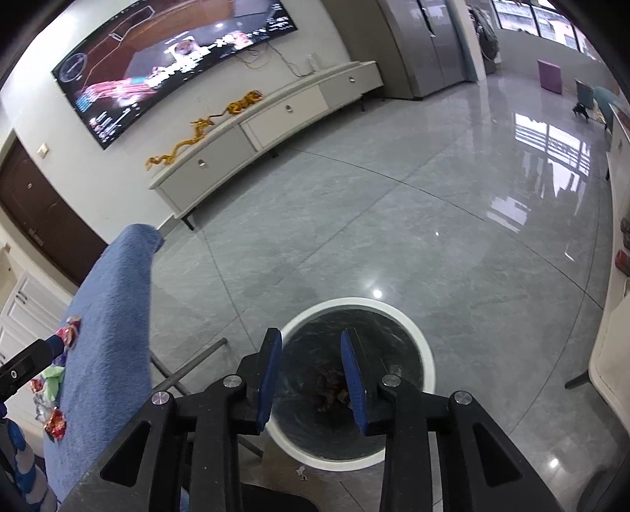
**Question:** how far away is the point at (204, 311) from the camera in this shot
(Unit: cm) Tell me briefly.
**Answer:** Around 90 cm.

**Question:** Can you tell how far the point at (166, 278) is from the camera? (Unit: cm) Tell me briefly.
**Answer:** Depth: 120 cm.

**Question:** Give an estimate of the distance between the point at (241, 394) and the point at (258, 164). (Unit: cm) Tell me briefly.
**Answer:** About 177 cm, straight-line.

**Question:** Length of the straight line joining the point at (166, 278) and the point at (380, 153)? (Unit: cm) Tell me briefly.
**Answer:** Best guess: 134 cm.

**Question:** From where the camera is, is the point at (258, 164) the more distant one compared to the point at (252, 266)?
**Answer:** Yes.

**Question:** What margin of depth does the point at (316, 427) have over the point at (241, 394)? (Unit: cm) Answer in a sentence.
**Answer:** The point at (316, 427) sits 30 cm further back.

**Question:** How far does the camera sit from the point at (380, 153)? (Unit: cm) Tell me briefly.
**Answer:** Somewhere near 109 cm.

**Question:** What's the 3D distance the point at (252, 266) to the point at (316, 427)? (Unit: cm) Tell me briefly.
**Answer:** Approximately 69 cm.

